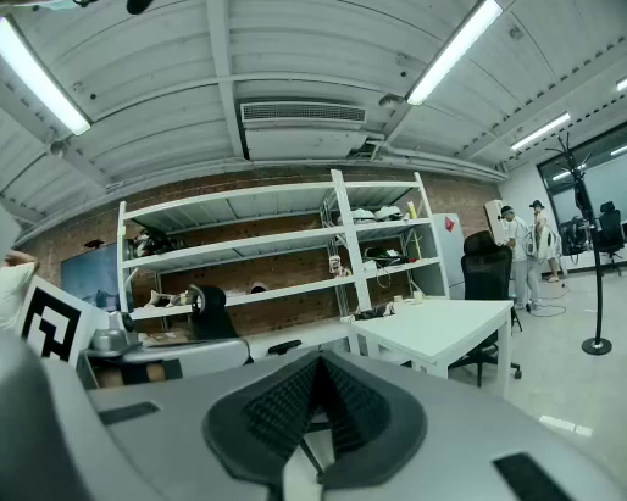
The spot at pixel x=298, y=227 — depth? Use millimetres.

2137

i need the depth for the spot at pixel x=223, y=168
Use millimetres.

2050

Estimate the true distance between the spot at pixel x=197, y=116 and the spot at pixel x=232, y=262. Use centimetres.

162.8

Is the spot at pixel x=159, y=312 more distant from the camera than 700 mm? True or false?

True.

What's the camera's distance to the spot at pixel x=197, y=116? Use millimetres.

1546

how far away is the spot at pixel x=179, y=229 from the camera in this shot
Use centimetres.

185.6

